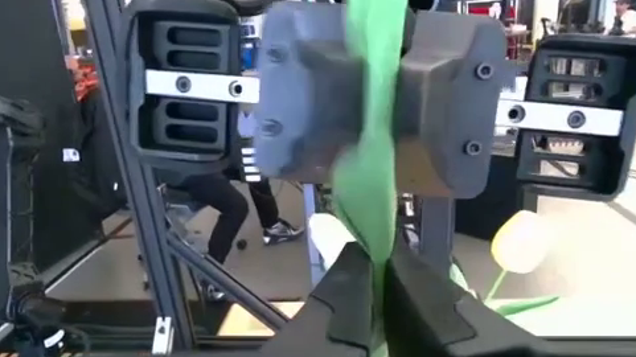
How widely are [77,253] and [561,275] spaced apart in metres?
3.042

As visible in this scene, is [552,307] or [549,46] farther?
[552,307]

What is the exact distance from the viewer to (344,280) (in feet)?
0.260

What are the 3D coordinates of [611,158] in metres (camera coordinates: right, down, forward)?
(0.106, -0.007, 0.152)

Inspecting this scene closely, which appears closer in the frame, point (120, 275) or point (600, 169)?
point (600, 169)

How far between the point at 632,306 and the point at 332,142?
2.636 ft

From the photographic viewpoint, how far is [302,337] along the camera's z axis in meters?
0.060

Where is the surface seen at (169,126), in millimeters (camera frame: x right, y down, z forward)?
(-56, -20, 162)

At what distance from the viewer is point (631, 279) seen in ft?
7.055

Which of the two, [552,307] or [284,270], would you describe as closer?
[552,307]

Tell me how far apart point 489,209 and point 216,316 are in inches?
87.37

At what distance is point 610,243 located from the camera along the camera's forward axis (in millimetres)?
2509

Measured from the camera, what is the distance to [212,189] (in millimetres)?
2362

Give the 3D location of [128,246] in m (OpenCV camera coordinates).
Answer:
(-1.367, 0.494, 3.090)

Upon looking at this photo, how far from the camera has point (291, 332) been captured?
61 millimetres

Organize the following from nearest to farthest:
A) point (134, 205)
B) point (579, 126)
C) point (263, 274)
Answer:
point (579, 126) → point (134, 205) → point (263, 274)

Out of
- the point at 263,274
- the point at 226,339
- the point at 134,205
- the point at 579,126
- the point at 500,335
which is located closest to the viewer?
the point at 500,335

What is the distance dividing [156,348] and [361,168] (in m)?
0.576

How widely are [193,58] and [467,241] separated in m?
2.748

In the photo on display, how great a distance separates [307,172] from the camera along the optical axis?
0.106m

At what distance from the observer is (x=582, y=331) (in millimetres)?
634

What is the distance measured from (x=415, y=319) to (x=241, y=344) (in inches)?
25.90

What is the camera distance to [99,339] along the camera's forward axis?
74.2 cm
